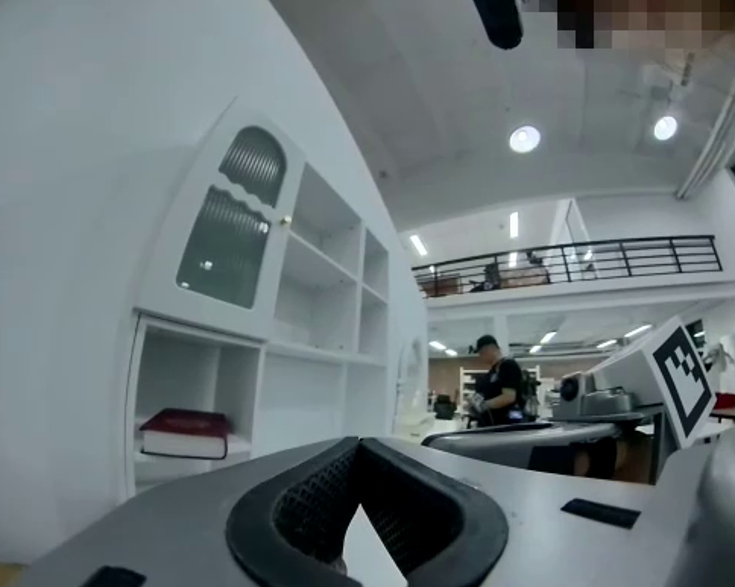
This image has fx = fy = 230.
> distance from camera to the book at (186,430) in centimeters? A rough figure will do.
31 centimeters
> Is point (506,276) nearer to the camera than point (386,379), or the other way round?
Point (386,379)
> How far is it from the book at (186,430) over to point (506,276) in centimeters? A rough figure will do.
503 centimeters
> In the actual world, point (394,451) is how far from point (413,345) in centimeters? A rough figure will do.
212 centimeters
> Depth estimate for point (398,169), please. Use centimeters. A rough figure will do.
488 centimeters
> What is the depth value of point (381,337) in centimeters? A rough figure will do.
112 centimeters
